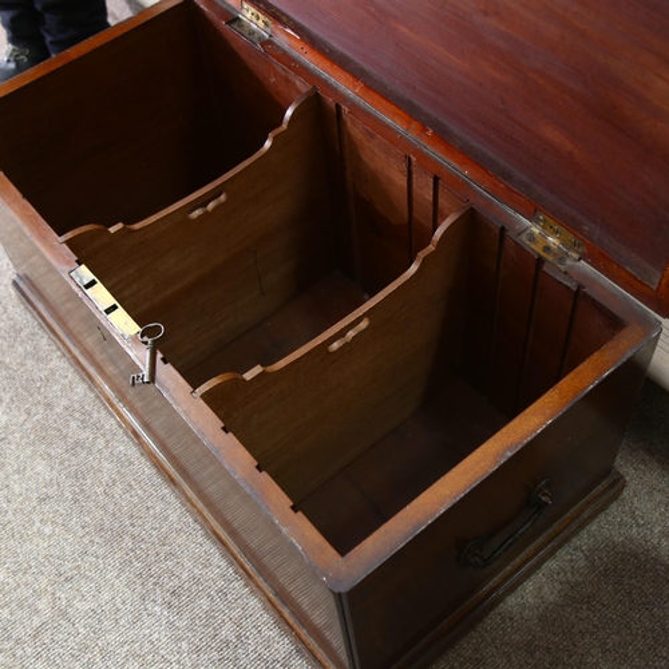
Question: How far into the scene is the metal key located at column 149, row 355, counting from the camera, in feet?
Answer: 5

